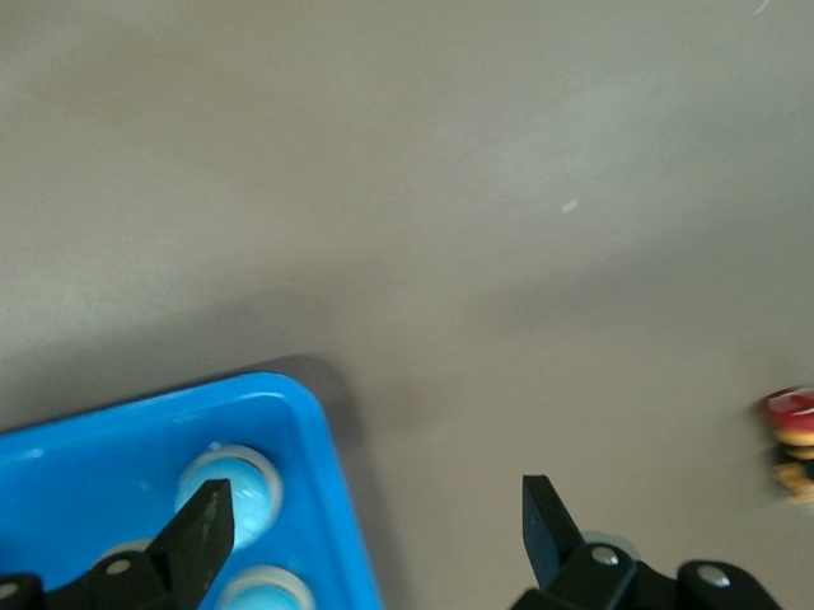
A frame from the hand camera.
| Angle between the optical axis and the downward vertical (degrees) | 9 |
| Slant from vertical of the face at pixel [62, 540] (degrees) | 89 |
